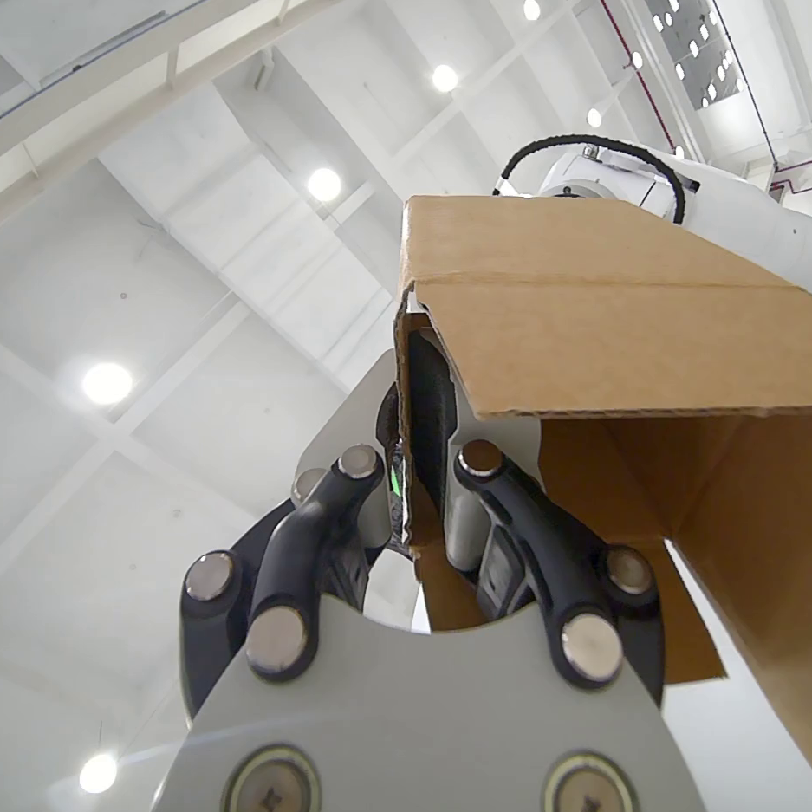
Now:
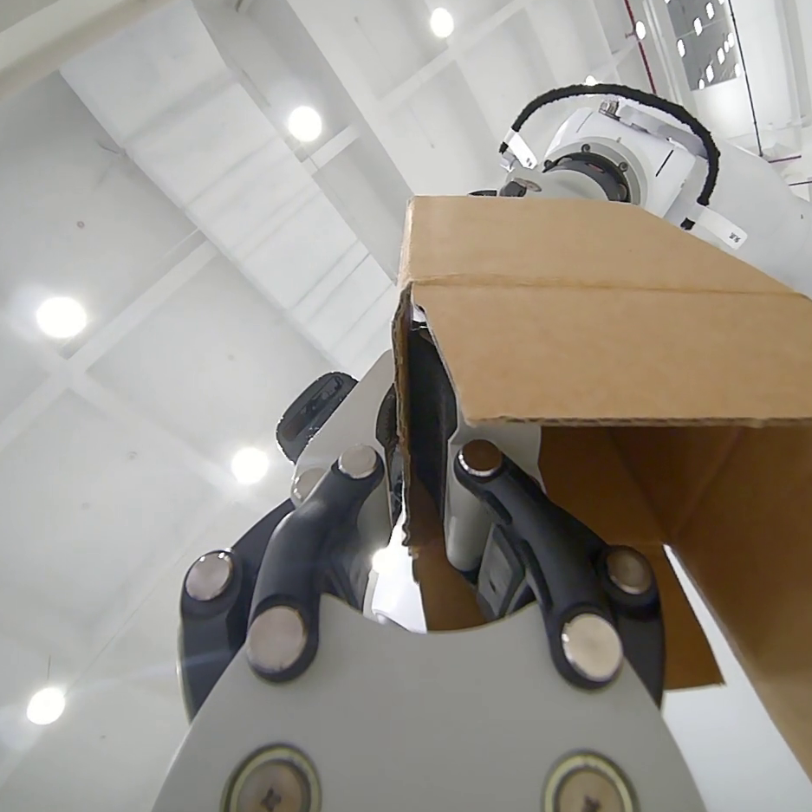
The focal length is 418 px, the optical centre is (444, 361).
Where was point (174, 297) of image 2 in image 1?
[211, 357]
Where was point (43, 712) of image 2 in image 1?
[96, 780]
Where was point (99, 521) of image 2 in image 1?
[146, 581]
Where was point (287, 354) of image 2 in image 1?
[319, 404]
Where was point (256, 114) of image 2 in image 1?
[279, 181]
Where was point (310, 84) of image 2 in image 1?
[327, 148]
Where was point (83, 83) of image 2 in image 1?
[121, 167]
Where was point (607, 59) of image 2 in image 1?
[608, 91]
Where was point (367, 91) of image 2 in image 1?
[380, 148]
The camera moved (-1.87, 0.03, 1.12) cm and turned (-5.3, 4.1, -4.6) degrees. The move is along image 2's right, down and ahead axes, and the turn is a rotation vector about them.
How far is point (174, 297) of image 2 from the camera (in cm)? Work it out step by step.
In image 1: (211, 357)
Lens distortion: small
With the camera's turn undone = (211, 357) rotated by (5.3, -4.1, 4.6) degrees = (171, 296)
Shift in x = 171 - 174 = -3 px, too small to triangulate
Depth by eye ≈ 323.6 cm
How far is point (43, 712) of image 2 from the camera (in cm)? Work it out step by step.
In image 1: (96, 780)
Lens distortion: too large to triangulate
Depth by eye ≈ 301.6 cm
